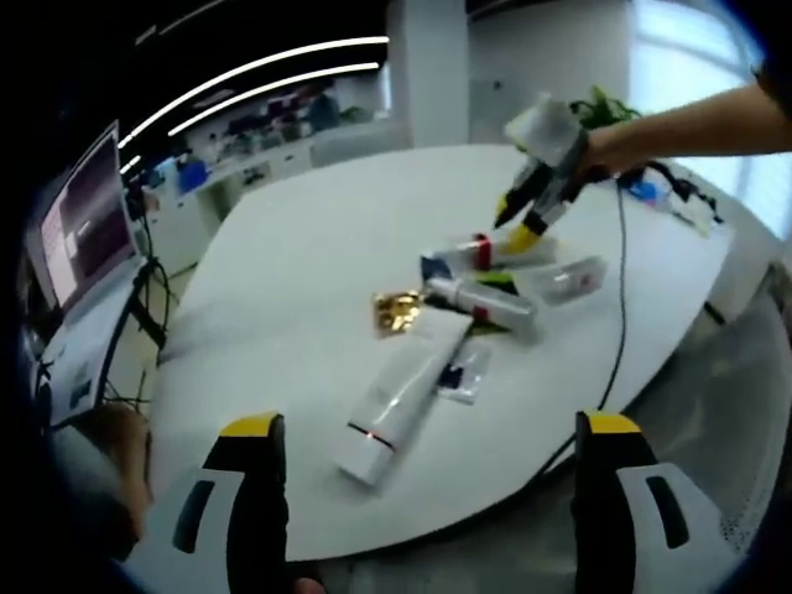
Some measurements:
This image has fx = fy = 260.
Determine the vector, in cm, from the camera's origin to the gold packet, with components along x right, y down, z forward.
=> (-2.7, 0.7, 30.4)
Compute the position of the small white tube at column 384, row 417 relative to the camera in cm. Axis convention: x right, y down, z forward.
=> (-2.8, 8.6, 18.4)
